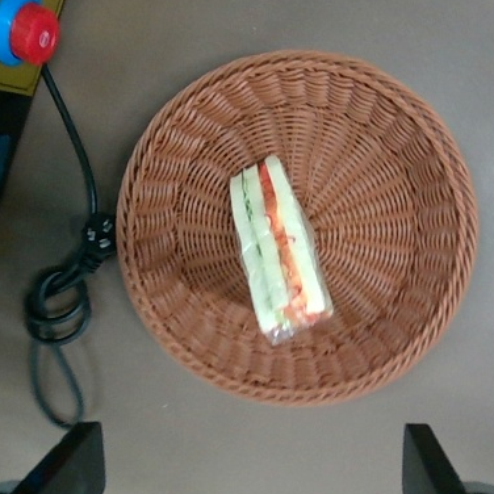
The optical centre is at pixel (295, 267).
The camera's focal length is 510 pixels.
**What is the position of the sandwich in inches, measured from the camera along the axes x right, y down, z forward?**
(-0.4, -0.4, 14.7)

